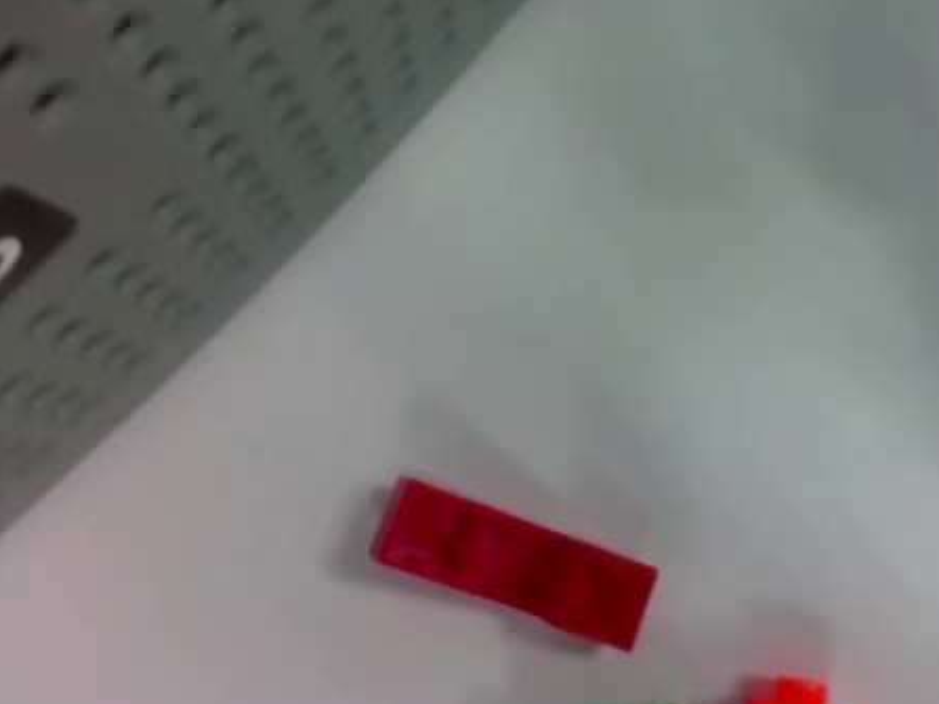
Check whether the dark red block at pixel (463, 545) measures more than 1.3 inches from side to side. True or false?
False

